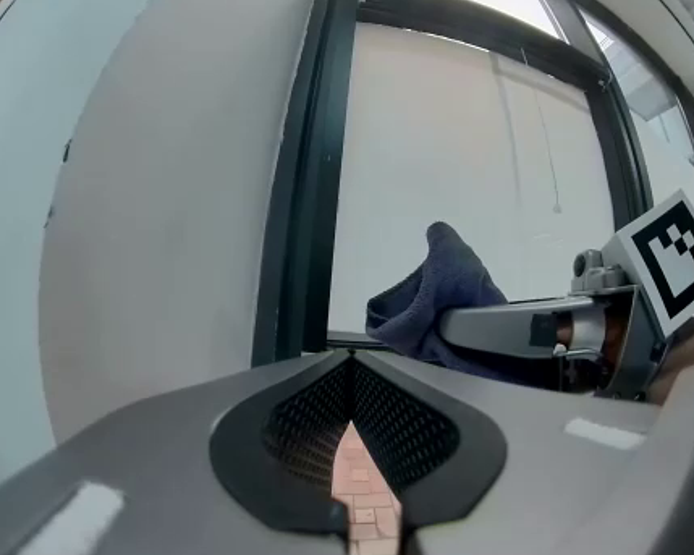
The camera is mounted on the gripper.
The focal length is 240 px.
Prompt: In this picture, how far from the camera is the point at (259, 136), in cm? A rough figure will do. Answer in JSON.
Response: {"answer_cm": 26}

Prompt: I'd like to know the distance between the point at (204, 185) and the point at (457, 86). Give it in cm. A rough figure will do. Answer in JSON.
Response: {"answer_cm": 59}

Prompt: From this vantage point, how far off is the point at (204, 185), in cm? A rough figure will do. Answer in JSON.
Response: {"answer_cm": 18}

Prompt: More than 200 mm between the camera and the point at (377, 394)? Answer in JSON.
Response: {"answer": false}

